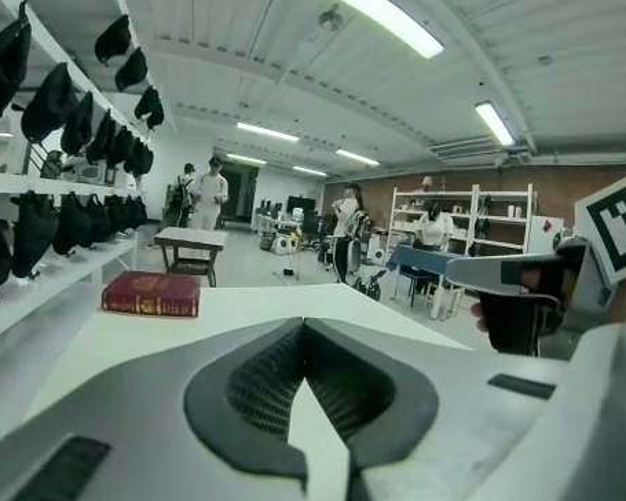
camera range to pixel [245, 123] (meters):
3.129
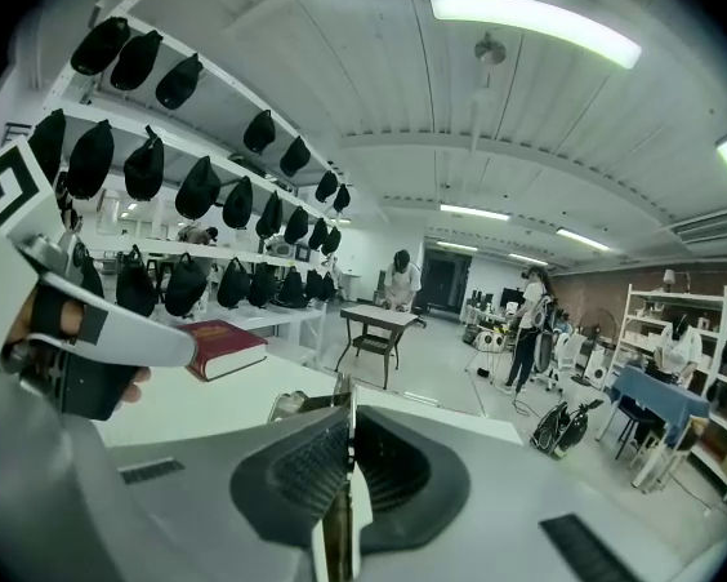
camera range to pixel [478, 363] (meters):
2.780
